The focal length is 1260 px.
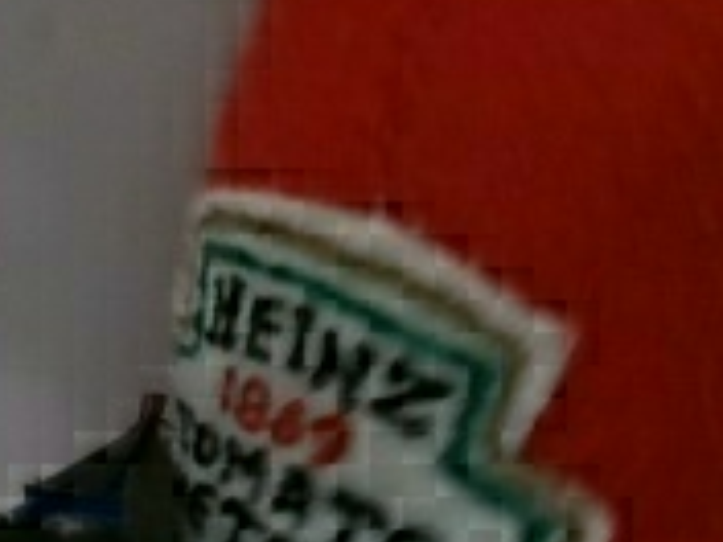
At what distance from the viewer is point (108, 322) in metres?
0.185

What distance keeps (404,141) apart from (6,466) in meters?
0.075

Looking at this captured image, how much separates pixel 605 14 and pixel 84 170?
0.252 ft

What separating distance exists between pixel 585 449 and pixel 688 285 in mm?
26

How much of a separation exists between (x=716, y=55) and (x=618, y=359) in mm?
43

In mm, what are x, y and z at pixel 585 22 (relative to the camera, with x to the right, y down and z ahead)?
(30, -33, 173)

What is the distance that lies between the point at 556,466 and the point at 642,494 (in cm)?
1.2

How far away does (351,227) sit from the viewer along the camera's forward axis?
0.171 meters

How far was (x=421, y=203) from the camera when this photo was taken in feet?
0.564

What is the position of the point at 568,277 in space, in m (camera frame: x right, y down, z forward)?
(0.028, 0.001, 0.173)

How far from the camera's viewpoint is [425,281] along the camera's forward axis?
171 millimetres

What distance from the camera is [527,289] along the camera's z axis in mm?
172

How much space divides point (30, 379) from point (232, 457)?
0.113 ft

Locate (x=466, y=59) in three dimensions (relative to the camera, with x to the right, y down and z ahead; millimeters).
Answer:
(14, -29, 173)

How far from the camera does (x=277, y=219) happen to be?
0.562ft

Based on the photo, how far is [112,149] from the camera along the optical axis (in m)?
0.185

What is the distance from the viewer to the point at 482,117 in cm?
17.2

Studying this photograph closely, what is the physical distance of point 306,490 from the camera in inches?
6.79
